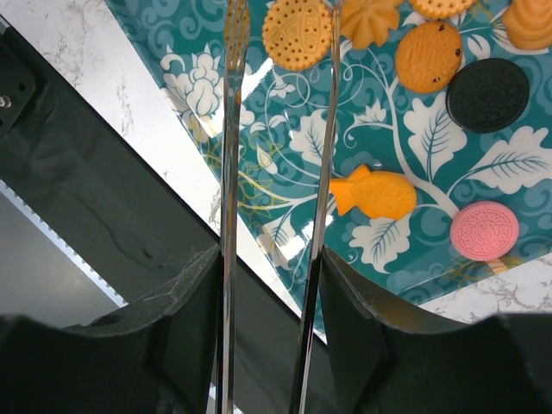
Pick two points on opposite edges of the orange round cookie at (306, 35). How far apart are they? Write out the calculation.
Actual span ≈ 4.6 cm
Endpoints: (262, 35), (331, 35)
Span in pixels = 331 - 262 = 69 px
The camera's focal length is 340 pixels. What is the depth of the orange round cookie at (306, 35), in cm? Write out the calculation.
Distance from the camera = focal length · actual span / span in pixels = 340 · 4.6 / 69 = 22.7 cm
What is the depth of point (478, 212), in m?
0.236
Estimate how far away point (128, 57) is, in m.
0.263
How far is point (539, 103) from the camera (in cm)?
21.7
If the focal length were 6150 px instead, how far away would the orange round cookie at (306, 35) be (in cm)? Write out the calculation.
Distance from the camera = focal length · actual span / span in pixels = 6150 · 4.6 / 69 = 410.0 cm
